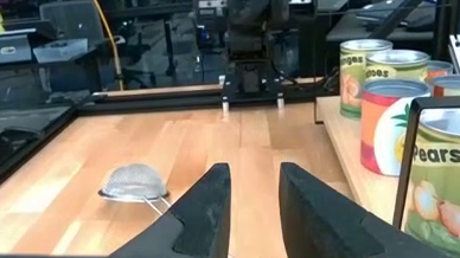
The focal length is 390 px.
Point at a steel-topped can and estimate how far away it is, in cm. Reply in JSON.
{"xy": [394, 64], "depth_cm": 42.2}
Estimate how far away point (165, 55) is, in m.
3.706
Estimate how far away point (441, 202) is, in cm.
25.8
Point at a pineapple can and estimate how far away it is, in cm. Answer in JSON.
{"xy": [391, 94], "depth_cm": 37.7}
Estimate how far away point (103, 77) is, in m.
2.506
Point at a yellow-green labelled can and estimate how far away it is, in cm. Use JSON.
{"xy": [357, 49], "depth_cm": 50.8}
